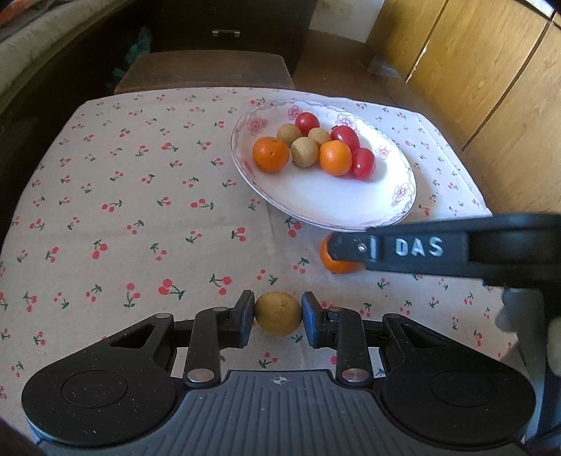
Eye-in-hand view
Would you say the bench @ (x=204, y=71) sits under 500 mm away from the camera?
yes
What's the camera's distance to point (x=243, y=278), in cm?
around 19.0 cm
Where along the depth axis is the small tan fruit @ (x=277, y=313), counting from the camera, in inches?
around 5.5 in
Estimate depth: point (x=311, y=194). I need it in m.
around 0.240 m
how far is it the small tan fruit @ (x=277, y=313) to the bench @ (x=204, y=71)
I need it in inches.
around 15.0 in
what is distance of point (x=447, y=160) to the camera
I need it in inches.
around 13.4 in
